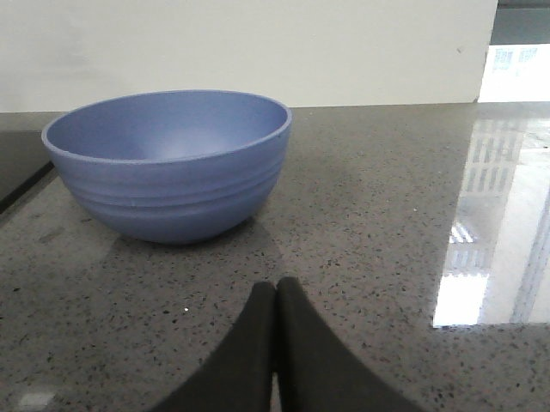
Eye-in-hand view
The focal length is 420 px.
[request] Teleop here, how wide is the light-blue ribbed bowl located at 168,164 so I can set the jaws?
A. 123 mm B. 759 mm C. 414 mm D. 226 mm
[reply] A
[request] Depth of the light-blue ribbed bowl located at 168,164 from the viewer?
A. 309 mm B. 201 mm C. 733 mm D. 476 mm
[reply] B
